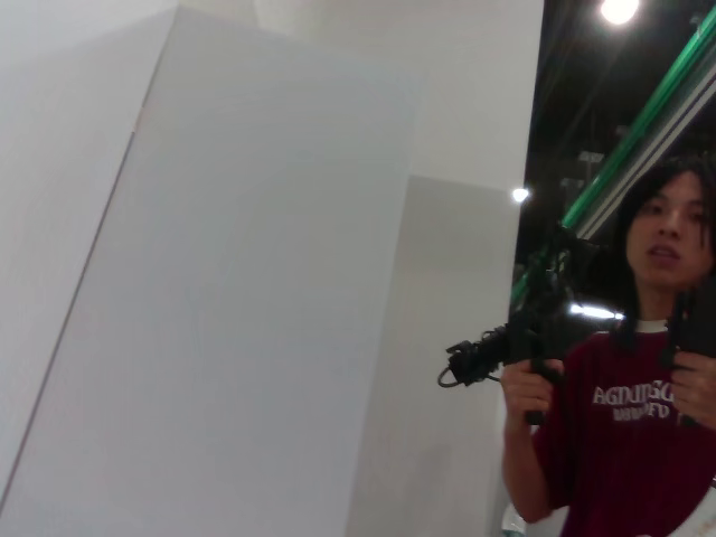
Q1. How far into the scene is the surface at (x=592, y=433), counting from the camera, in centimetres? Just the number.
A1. 107.8

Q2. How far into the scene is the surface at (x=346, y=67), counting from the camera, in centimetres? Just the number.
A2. 103.3

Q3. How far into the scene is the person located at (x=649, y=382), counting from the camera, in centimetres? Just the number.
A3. 104.3

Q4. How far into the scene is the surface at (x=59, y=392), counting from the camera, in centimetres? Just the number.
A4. 81.7

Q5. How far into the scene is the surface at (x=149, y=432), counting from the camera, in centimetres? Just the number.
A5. 81.9

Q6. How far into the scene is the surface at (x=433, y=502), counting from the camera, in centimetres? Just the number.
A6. 194.5

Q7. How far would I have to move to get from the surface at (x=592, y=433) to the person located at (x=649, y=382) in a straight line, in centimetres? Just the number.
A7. 11.9

